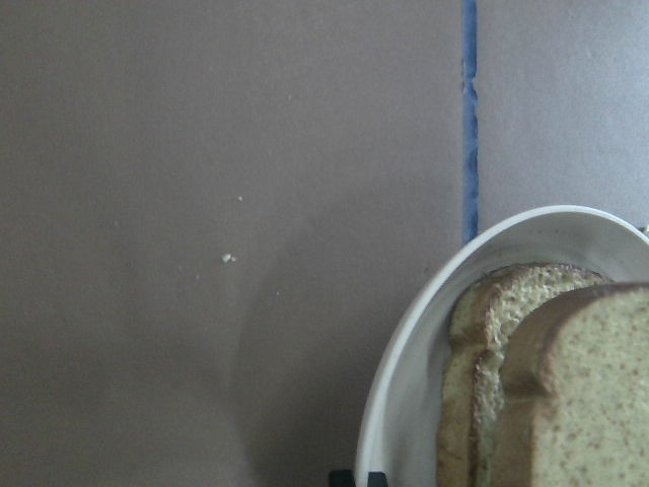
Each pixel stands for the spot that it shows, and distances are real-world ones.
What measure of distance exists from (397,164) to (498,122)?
0.073 m

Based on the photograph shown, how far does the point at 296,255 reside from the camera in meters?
0.199

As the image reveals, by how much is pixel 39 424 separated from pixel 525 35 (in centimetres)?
30.2

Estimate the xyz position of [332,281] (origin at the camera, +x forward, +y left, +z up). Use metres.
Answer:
(0.205, -0.003, -0.015)

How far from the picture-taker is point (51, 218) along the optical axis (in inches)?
6.41

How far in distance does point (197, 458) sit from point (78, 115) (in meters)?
0.133

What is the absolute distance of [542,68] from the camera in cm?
27.6

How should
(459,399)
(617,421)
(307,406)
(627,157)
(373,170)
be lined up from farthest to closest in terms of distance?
(627,157), (373,170), (307,406), (459,399), (617,421)

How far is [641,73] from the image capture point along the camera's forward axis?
31.8 centimetres

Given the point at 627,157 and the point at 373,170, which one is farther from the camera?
the point at 627,157

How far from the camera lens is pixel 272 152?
19.9 cm

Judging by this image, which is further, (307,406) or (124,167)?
(307,406)

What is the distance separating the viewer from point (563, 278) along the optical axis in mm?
187

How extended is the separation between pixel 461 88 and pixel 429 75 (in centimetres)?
2.1

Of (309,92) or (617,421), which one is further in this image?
(309,92)

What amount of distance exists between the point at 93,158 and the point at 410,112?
144 millimetres

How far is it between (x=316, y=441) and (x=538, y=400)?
0.092m

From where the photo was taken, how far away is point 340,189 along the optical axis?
211mm

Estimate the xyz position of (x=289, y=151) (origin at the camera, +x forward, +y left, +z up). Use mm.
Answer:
(203, 15, 41)

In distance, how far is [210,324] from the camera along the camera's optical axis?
0.182 meters

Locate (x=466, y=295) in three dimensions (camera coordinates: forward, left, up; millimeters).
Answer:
(187, -56, -20)

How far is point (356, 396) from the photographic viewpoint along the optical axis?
20.4 cm

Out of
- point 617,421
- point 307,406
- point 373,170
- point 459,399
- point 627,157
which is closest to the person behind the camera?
point 617,421
